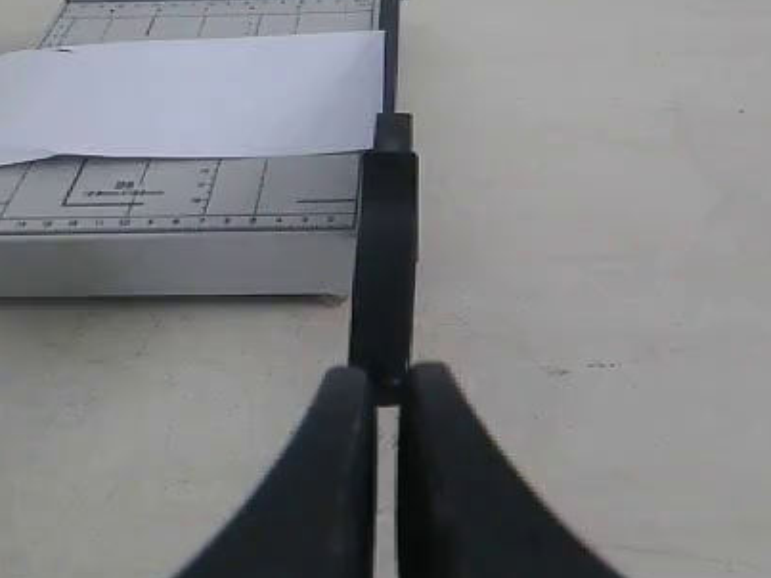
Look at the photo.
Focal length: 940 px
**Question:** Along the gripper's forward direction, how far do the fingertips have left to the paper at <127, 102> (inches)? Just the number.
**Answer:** 12.7

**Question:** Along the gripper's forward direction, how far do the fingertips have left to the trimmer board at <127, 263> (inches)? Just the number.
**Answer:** 9.3

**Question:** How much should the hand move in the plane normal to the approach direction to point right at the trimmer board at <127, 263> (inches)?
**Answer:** left: 4.0; down: 3.5

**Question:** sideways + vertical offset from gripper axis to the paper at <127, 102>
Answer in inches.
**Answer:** left: 4.7; down: 1.9

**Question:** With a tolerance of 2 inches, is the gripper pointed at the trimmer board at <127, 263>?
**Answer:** no

